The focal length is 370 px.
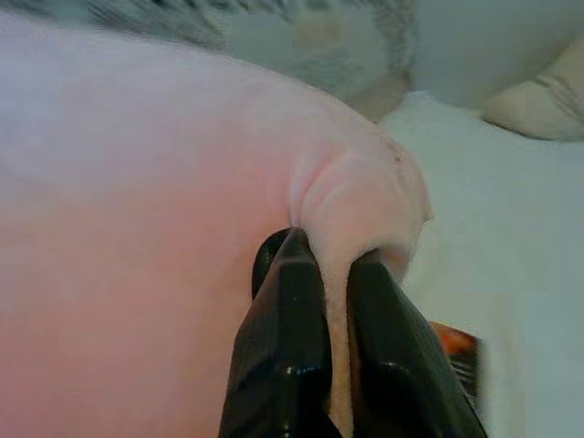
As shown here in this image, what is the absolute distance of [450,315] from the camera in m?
0.406

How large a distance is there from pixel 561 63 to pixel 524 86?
0.273 feet

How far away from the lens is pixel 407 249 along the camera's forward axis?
95mm

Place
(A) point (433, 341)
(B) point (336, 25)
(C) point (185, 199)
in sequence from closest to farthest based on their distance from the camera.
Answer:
(A) point (433, 341) → (C) point (185, 199) → (B) point (336, 25)

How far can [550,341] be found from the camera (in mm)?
379

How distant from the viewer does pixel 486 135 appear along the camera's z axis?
0.897 meters

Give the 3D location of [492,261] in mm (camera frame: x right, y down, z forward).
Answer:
(266, 62, 490)

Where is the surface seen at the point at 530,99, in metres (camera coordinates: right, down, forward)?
(0.570, -0.275, 0.880)

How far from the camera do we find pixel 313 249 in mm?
79

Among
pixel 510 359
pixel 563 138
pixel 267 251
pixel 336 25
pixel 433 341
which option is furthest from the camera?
pixel 563 138

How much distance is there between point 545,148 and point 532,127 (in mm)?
61

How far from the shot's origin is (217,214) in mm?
116

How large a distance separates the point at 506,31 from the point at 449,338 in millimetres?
900

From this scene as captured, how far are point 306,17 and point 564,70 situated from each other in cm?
67.3

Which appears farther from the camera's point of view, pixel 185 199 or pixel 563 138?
pixel 563 138

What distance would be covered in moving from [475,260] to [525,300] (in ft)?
0.256

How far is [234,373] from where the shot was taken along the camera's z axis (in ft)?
0.204

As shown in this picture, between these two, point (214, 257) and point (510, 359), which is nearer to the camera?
point (214, 257)

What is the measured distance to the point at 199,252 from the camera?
0.109m

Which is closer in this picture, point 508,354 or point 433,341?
point 433,341

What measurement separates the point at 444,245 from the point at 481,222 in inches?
3.89

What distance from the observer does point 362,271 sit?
0.233ft

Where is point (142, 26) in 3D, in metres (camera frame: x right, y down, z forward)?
(-0.142, -0.179, 0.349)
